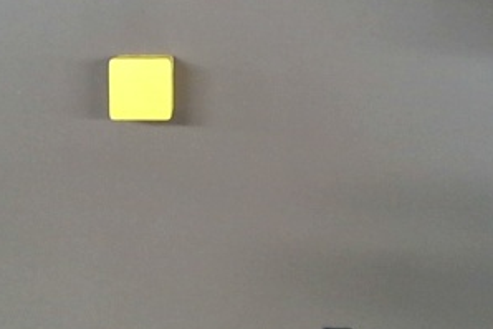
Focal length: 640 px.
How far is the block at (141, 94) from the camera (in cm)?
51.0
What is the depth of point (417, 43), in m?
0.535
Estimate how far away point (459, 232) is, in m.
0.556
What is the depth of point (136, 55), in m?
0.551
